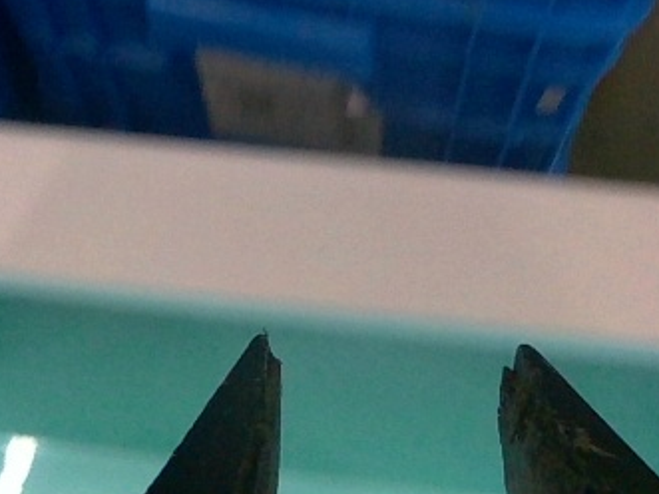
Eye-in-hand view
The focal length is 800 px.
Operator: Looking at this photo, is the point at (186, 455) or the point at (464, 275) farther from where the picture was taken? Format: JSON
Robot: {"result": "point at (464, 275)"}
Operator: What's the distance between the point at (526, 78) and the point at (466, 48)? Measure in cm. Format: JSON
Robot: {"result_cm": 3.1}
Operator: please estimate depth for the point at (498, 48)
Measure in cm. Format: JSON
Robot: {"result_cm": 33.5}
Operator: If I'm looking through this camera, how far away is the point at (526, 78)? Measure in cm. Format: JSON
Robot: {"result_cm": 34.7}
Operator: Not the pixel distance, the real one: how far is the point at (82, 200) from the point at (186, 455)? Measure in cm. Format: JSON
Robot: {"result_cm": 26.5}
